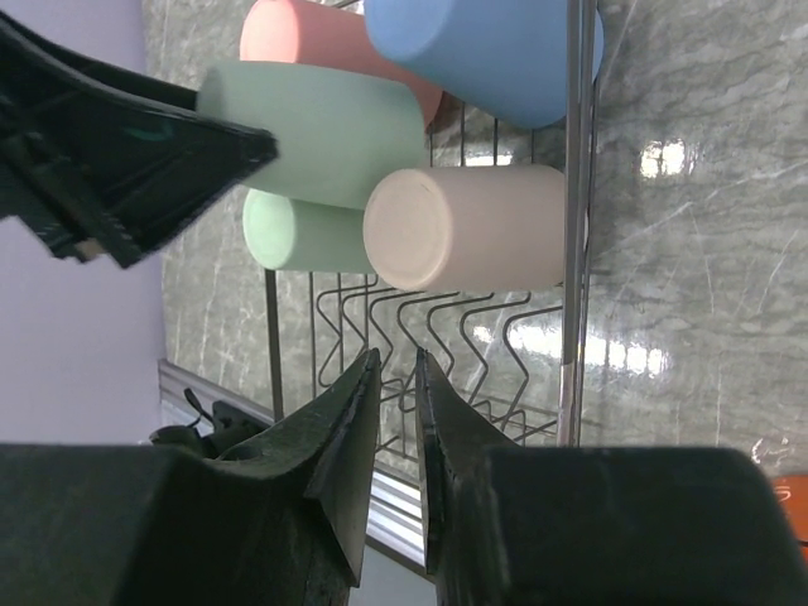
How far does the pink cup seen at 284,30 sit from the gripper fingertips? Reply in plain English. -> Roughly 23.8 cm.
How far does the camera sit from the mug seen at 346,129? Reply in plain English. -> About 25.2 cm from the camera.
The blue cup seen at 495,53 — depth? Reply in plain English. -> Its depth is about 24.4 cm.
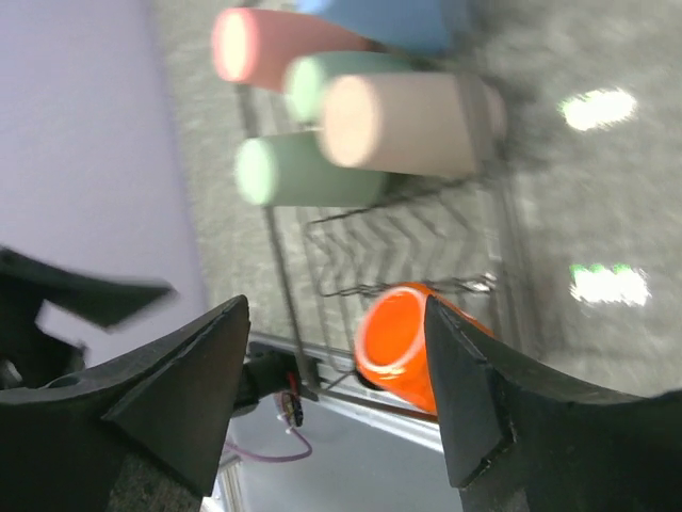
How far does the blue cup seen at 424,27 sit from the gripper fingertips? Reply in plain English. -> Roughly 27.2 cm.
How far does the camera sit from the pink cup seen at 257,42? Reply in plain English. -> About 35.0 cm from the camera.
